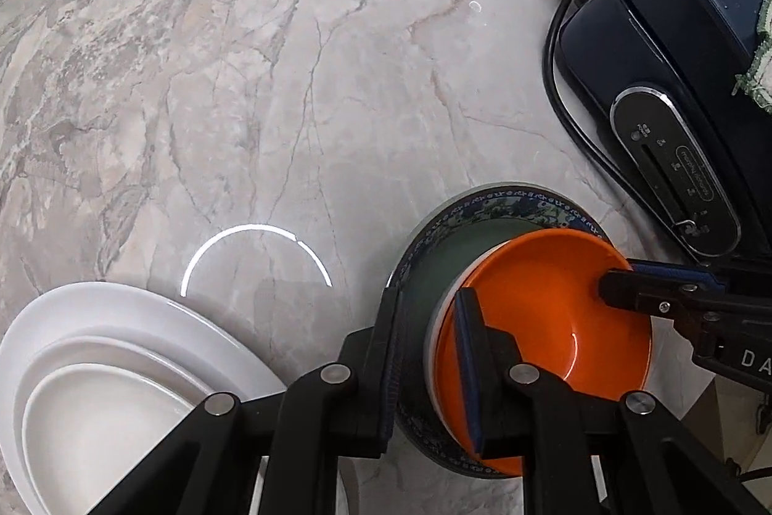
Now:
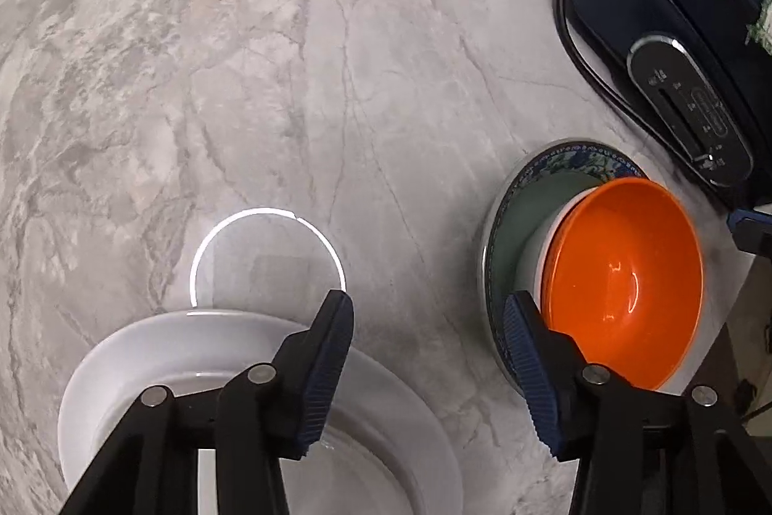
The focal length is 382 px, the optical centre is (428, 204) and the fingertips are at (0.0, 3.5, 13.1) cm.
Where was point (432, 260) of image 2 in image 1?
[356, 289]
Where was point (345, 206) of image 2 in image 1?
[280, 221]
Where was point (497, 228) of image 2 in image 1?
[409, 264]
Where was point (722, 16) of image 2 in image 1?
[711, 66]
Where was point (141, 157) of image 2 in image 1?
[115, 143]
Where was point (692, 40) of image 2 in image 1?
[680, 93]
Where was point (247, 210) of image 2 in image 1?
[192, 207]
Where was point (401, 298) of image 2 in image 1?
[318, 320]
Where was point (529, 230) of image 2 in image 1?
[450, 274]
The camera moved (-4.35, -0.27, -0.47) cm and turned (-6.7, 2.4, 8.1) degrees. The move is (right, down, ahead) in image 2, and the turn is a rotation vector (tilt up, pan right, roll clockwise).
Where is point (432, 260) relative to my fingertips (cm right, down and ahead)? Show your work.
Same point in image 1: (356, 289)
Lens distortion: small
Without the rotation = (356, 289) rotated by (6.7, -2.4, -8.1) degrees = (350, 254)
Disparity in x = 350 − 432 = -82 px
Pixels from centre = 350 − 428 = -78 px
Depth = (focal length × move right − pixels from centre × move ahead) ÷ disparity = (382 × (-4.35) − (-78) × (-0.47)) ÷ (-82) = (-1661.7 − 36.66) ÷ (-82) = -1698.36 ÷ (-82) = 20.7 cm
Right of the camera = (x − centre x) × depth ÷ focal length = (432 − 428) × 20.7 ÷ 382 = 0.2 cm
Down from the camera = (y − centre y) × depth ÷ focal length = (260 − 204) × 20.7 ÷ 382 = 3.0 cm
From the fingertips = (right, down, depth) − fingertips = (0.2, 3.0, 20.7) − (0.0, 3.5, 13.1) = (0.2, -0.5, 7.6) cm
Between the fingers? no
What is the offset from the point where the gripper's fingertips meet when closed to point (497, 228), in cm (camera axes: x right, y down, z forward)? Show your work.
Same point in image 1: (409, 264)
Lens distortion: small
Without the rotation = (409, 264) rotated by (6.7, -2.4, -8.1) degrees = (399, 222)
Disparity in x = 399 − 497 = -98 px
Pixels from centre = 399 − 428 = -29 px
Depth = (focal length × move right − pixels from centre × move ahead) ÷ disparity = (382 × (-4.35) − (-29) × (-0.47)) ÷ (-98) = (-1661.7 − 13.63) ÷ (-98) = -1675.33 ÷ (-98) = 17.1 cm
Right of the camera = (x − centre x) × depth ÷ focal length = (497 − 428) × 17.1 ÷ 382 = 3.1 cm
Down from the camera = (y − centre y) × depth ÷ focal length = (228 − 204) × 17.1 ÷ 382 = 1.1 cm
From the fingertips = (right, down, depth) − fingertips = (3.1, 1.1, 17.1) − (0.0, 3.5, 13.1) = (3.1, -2.4, 4.0) cm
Between the fingers? no
